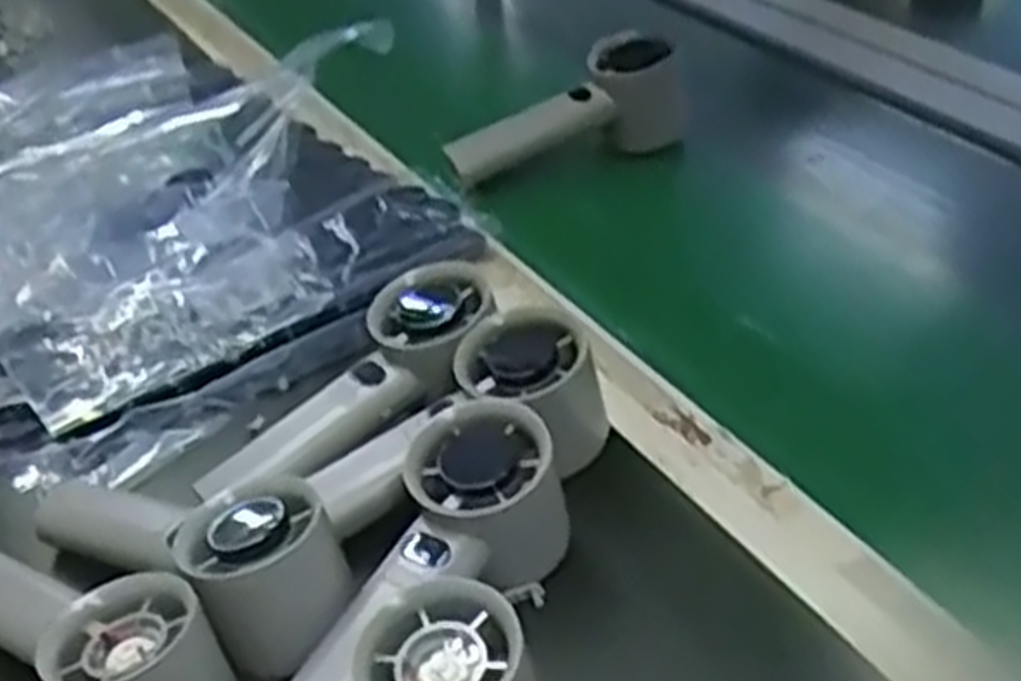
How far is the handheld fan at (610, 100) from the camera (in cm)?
77.5
